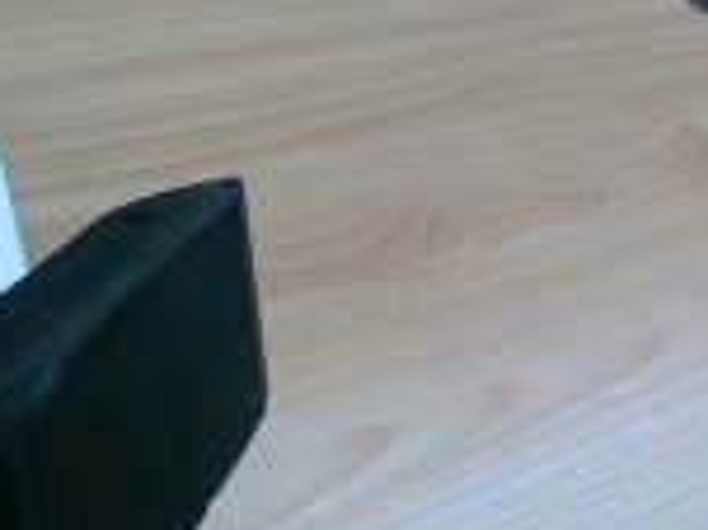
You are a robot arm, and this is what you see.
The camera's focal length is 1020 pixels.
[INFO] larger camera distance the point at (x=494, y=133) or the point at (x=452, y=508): the point at (x=494, y=133)
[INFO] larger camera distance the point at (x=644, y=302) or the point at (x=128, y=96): the point at (x=128, y=96)
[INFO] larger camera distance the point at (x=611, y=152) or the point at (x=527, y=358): the point at (x=611, y=152)
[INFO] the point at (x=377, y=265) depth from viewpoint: 31.2 cm
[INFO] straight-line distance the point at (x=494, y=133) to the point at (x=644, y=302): 8.3 cm
